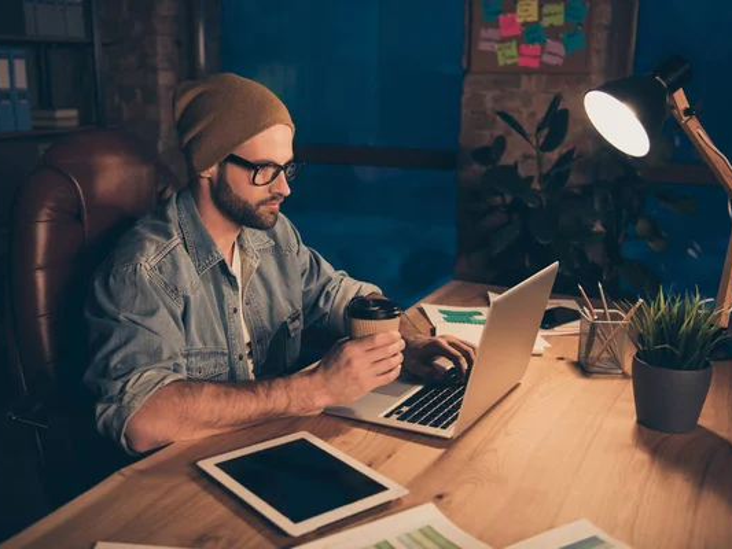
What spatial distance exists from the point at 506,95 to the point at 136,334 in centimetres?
232

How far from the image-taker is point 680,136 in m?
3.21

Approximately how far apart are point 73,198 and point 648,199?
2.49 metres

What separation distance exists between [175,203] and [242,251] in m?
0.21

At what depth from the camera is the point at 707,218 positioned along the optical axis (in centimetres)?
323

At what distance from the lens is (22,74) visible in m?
3.61

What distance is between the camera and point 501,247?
117 inches

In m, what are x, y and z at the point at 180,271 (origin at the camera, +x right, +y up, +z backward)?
(-0.35, 0.01, -1.52)

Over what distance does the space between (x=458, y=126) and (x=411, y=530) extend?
2.75m

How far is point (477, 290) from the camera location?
87.2 inches

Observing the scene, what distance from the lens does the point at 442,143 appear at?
3.61 meters

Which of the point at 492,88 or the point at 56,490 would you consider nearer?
the point at 56,490

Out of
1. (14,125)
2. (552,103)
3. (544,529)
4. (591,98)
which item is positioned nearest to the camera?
(544,529)

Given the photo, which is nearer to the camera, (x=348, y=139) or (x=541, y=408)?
(x=541, y=408)

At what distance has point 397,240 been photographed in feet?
12.5

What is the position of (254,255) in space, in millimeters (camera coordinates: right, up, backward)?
(-248, 41, -1769)

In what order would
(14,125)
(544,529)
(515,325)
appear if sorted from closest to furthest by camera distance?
(544,529) < (515,325) < (14,125)

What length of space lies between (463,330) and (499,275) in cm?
138

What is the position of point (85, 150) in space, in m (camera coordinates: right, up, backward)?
(-0.55, 0.25, -1.57)

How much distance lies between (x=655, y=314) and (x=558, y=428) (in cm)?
26

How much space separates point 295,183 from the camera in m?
3.94

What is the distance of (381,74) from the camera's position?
12.0 feet
